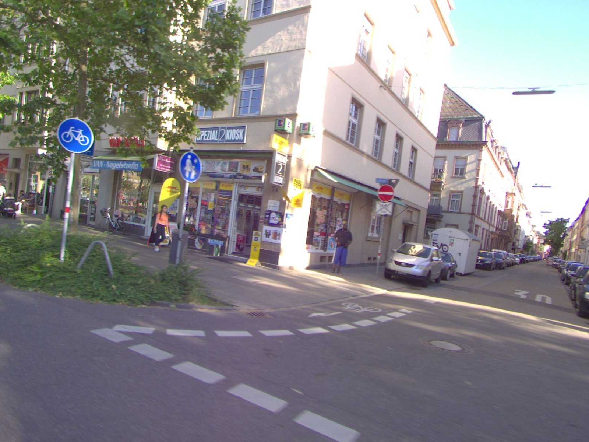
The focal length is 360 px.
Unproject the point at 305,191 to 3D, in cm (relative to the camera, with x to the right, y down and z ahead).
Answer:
(35, -93, 1207)

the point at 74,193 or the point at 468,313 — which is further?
the point at 468,313

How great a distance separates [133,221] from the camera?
16.7m

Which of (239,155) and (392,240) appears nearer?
(239,155)

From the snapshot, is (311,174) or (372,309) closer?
(372,309)

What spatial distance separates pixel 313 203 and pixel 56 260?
906cm

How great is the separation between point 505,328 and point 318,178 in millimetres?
7599

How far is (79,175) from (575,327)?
40.4 ft

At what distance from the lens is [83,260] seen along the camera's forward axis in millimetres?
6447

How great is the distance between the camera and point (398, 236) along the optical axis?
21.2 m

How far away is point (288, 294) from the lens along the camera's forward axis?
8.55 metres

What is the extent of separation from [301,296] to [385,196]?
243 inches

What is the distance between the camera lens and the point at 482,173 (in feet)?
138

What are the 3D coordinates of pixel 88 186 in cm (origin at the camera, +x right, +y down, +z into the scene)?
(-1212, -192, 2099)

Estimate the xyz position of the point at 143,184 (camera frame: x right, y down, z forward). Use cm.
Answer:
(-781, -183, 1859)

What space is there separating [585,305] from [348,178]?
858 centimetres

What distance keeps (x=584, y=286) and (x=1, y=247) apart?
1571cm

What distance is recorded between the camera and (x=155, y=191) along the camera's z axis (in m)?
15.7

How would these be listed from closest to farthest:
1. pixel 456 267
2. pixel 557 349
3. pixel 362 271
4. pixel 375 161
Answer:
pixel 557 349 < pixel 362 271 < pixel 375 161 < pixel 456 267

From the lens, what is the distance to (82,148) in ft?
21.8

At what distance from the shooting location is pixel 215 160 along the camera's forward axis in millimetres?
13696

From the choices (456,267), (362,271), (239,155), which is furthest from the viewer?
(456,267)

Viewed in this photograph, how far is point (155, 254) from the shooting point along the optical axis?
1199 centimetres
